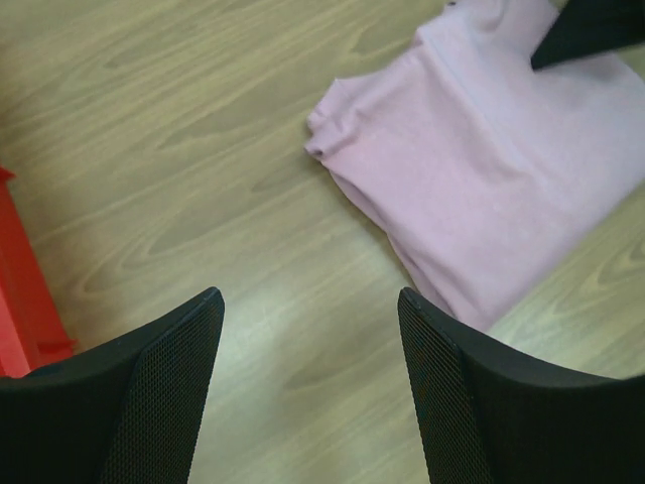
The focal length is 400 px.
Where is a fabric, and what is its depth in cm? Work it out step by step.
Pixel: (487, 161)
Opposite edges: (406, 51), (580, 238)
Size in the image = √((580 − 406)² + (238 − 51)²) = 255 px
Physical size ≈ 19.3 cm
Depth = focal length × physical size / size in the image = 400 × 19.3 / 255 = 30.3 cm
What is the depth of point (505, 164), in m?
0.29
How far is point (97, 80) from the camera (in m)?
0.34
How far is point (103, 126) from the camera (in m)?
0.33
